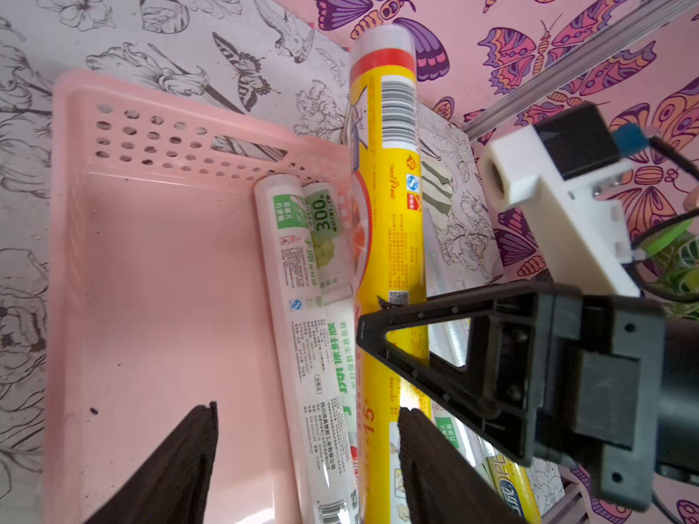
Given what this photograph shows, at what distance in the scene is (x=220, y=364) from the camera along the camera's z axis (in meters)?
0.230

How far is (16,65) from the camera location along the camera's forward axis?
187 millimetres

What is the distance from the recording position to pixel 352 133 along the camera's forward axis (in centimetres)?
18.2

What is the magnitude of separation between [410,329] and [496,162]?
0.085 metres

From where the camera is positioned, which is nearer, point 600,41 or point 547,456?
point 547,456

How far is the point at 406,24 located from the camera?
528 millimetres

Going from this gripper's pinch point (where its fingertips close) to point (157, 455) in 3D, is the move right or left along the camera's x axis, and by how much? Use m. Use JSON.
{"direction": "left", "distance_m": 0.033}

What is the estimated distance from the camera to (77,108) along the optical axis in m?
0.153

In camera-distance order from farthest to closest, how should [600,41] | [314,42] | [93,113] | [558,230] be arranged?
[600,41] → [314,42] → [93,113] → [558,230]

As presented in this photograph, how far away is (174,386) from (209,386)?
0.085ft

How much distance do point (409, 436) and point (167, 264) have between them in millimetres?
217

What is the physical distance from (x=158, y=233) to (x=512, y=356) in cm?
24.9

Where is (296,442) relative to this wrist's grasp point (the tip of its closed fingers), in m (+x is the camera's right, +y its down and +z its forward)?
(-0.031, 0.088, 0.140)

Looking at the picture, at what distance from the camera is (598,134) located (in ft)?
0.444

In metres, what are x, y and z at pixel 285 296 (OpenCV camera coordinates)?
(-0.057, 0.028, 0.250)

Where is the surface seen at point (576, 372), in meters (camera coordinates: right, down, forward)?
(0.077, 0.036, 0.113)

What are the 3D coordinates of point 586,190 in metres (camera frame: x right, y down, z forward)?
(0.097, -0.028, 0.136)

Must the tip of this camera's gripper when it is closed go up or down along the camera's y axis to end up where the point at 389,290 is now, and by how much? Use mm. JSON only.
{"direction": "up", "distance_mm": 35}

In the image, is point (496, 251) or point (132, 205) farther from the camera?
point (496, 251)

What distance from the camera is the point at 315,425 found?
235 mm

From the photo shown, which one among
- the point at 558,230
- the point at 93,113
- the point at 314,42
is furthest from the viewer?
the point at 314,42

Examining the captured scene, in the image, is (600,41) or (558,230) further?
(600,41)

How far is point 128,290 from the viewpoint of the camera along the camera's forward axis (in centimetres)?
19.9

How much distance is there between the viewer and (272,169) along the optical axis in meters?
0.267

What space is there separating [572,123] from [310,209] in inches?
8.31

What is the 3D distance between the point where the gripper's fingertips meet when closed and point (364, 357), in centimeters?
7.7

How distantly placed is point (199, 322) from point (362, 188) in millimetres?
166
